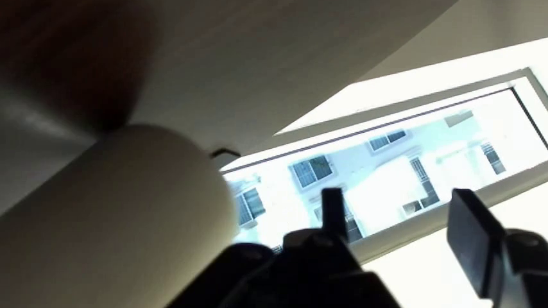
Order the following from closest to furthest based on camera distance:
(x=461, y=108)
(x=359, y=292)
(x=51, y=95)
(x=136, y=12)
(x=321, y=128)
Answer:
1. (x=359, y=292)
2. (x=136, y=12)
3. (x=51, y=95)
4. (x=321, y=128)
5. (x=461, y=108)

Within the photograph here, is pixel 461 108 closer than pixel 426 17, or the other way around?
pixel 426 17

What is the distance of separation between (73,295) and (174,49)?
98 mm

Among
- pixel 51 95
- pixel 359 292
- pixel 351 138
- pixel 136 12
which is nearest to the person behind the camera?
pixel 359 292

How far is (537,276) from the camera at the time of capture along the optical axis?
0.097 metres

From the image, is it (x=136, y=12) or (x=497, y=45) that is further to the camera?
(x=497, y=45)

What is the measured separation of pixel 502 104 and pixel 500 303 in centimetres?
120.8

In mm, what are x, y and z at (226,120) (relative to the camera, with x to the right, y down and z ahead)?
(-27, -19, 276)

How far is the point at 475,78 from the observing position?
3.560 ft

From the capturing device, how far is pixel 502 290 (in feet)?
0.386

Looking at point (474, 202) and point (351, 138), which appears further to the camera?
point (351, 138)

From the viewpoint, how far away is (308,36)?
22.2 centimetres

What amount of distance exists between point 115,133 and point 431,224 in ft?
2.390

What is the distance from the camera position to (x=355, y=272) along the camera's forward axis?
103 mm

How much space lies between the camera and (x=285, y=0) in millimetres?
189

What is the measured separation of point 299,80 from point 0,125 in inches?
5.62

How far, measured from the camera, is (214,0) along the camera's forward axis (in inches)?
6.81

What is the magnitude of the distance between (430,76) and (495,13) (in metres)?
0.229

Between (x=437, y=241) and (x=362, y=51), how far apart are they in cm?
67.3

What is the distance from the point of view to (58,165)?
0.817ft

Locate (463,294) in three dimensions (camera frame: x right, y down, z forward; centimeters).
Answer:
(34.5, 25.5, 82.5)

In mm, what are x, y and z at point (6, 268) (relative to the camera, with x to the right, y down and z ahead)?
(-88, 38, 162)

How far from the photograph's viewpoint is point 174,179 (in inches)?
8.01
